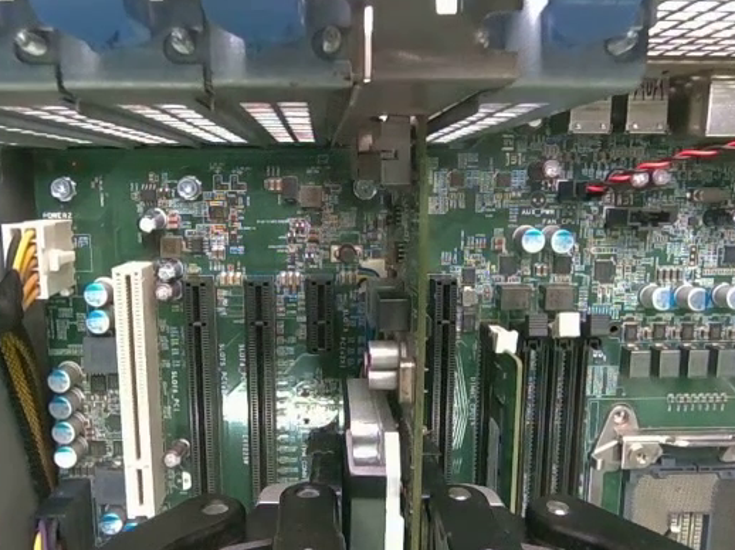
Query: What's the camera depth reading for point (x=88, y=155)? (Unit: centimetres) Tell me briefly.
Result: Looks like 18.1 centimeters.
Query: Please report the distance between the lens and point (x=169, y=359). (Unit: centimetres) Answer in a sentence.
Result: The depth is 19.2 centimeters.
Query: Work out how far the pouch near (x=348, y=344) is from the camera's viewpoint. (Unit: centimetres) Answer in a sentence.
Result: I'd need a view that shows the pouch, and this one doesn't.
Query: Where in the image do you see the green motherboard, and how far from the camera (in centimetres)?
Result: (x=270, y=216), 18.8 centimeters
